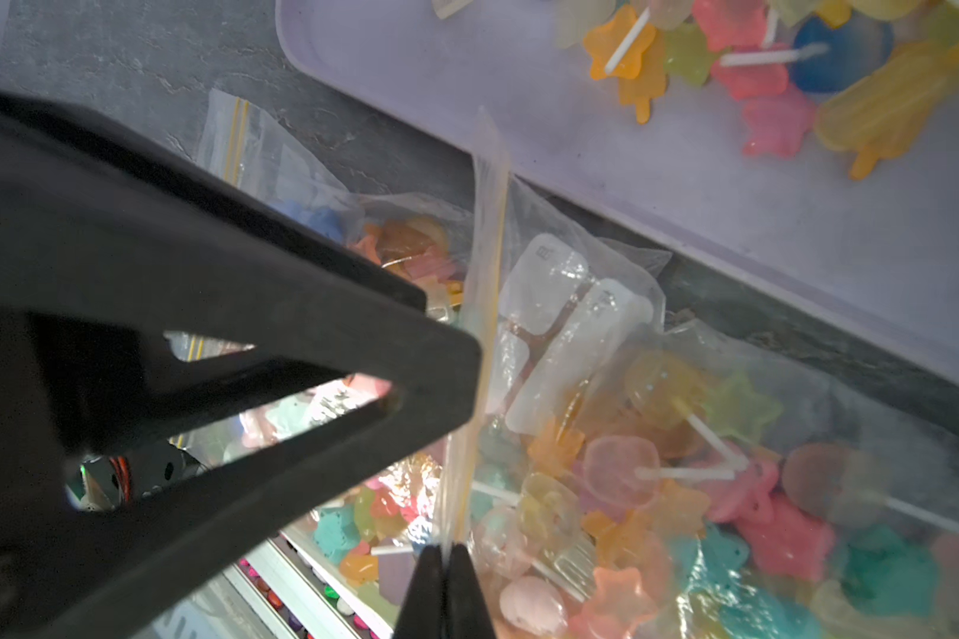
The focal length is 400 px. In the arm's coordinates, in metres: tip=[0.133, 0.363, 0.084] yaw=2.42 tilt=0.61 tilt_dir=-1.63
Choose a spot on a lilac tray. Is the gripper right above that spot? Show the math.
Lilac tray: pixel (883, 252)
Going straight down, the gripper lands at: (509, 483)
Gap right in the image: about 0.111 m
Gap up in the image: about 0.077 m
Image right, in the arm's axes = (cos(yaw), sin(yaw)) = (cos(2.42), sin(2.42)) = (-0.751, 0.661)
Image up, in the arm's axes = (-sin(yaw), cos(yaw)) = (-0.661, -0.751)
Move = gap right * image right + gap up * image up = 0.111 * (-0.751, 0.661) + 0.077 * (-0.661, -0.751) = (-0.134, 0.016) m
Target = tip + move = (0.133, 0.363) + (-0.134, 0.016) = (-0.001, 0.379) m
Length of the move = sqrt((-0.134)^2 + 0.016^2) = 0.135 m
Lined up (within 0.02 m)? 0.135 >= 0.02, so no
